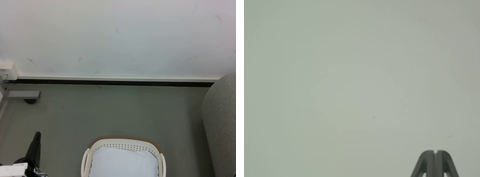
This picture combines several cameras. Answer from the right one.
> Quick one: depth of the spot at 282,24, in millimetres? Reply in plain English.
The depth of the spot at 282,24 is 702 mm.
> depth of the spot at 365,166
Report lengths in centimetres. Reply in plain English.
In this image, the depth of the spot at 365,166 is roughly 81.4 cm.
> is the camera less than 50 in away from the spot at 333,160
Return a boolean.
True
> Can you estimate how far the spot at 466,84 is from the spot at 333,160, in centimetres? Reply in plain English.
The segment joining the spot at 333,160 and the spot at 466,84 has a length of 48.5 cm.
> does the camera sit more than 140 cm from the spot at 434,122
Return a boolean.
False
